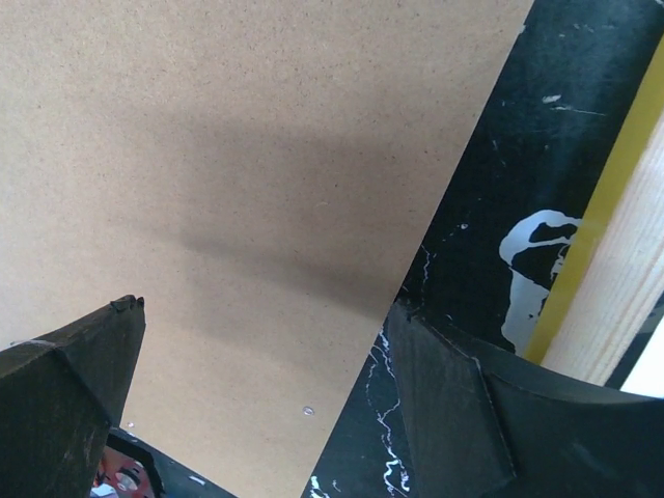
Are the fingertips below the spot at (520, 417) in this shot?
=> No.
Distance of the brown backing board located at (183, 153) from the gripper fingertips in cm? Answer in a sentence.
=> The gap from the gripper tips to the brown backing board located at (183, 153) is around 5.8 centimeters.
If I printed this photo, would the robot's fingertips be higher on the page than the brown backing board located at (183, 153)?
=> No.
